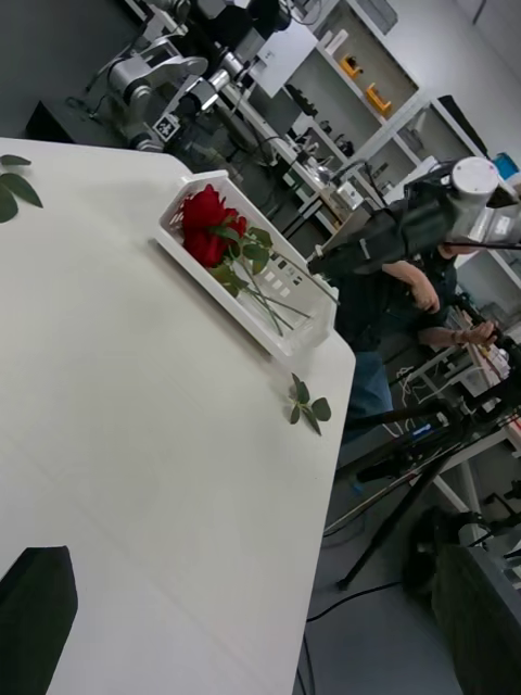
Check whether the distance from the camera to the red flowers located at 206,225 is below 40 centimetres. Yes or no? no
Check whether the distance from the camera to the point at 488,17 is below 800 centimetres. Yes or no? yes
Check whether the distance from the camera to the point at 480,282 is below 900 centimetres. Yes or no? yes
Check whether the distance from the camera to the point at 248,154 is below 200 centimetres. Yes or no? no
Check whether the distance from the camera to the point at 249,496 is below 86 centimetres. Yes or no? yes
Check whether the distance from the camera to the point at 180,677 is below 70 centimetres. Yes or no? yes
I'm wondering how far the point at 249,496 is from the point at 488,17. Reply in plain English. Roughly 598 centimetres in a straight line.
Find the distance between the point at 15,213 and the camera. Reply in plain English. That's 54 centimetres.
